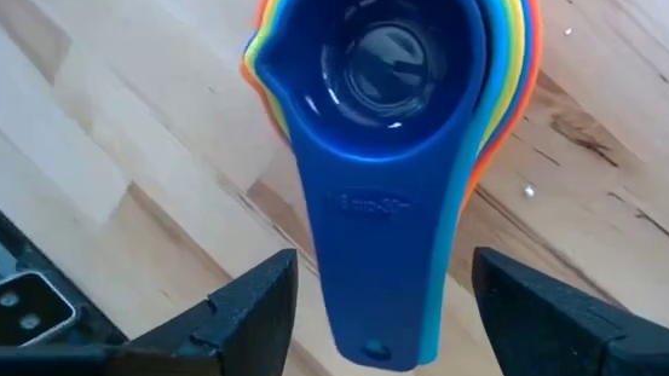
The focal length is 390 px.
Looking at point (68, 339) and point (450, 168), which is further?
point (68, 339)

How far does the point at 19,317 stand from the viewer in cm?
22.9

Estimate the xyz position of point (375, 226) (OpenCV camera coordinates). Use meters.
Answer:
(0.012, 0.011, 0.108)

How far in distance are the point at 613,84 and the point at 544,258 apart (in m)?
0.074

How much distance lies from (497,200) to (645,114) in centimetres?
6.2

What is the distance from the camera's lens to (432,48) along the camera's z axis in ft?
0.332

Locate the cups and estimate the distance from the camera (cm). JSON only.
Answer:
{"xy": [380, 122], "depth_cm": 10.9}

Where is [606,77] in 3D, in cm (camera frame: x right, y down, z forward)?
(10.3, -4.1, 14.3)

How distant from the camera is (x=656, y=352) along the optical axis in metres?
0.053

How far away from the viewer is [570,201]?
0.155 meters

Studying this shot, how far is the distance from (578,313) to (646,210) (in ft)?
0.376

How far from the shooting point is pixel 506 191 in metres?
0.163

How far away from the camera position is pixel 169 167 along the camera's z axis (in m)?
0.216

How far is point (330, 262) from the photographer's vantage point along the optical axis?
117mm

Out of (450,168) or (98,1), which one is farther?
(98,1)

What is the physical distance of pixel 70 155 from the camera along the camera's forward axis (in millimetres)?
237

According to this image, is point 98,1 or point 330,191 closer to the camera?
point 330,191

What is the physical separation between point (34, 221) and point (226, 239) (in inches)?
5.62
